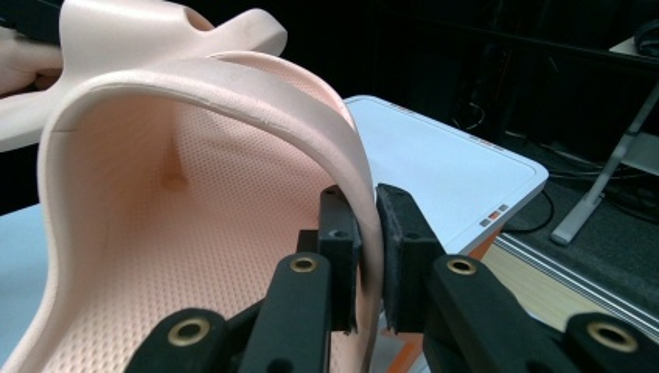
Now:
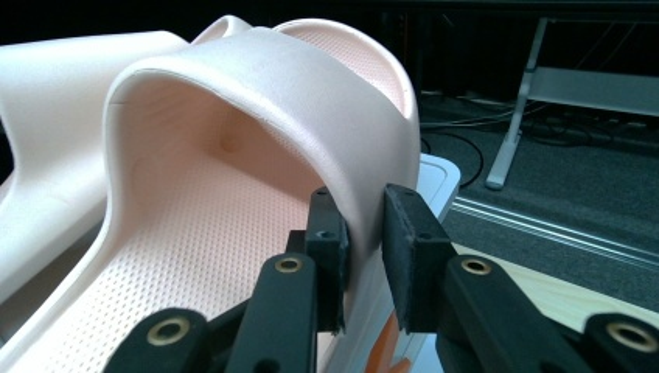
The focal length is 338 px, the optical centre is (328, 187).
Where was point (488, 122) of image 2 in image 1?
[569, 176]
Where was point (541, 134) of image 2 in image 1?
[627, 203]
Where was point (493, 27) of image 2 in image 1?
[600, 82]
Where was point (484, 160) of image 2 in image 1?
[554, 213]
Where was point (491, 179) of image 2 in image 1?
[558, 233]
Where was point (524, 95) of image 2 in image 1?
[618, 158]
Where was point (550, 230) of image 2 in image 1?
[613, 302]
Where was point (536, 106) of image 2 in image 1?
[629, 173]
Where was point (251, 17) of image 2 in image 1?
[362, 25]
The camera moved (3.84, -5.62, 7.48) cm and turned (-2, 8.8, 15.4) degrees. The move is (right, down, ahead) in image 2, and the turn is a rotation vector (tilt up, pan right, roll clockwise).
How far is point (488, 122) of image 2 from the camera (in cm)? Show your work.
Same point in image 1: (569, 176)
Lens distortion: small
Without the rotation = (569, 176) rotated by (2, -8.8, -15.4) degrees = (488, 114)
Shift in y = 114 - 122 = -8 px, too small to triangulate
Estimated depth ~ 186.1 cm
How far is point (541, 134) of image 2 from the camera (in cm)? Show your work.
Same point in image 1: (627, 203)
Lens distortion: small
Without the rotation = (627, 203) rotated by (2, -8.8, -15.4) degrees = (539, 125)
Shift in y = 125 - 134 = -9 px, too small to triangulate
Estimated depth ~ 172.9 cm
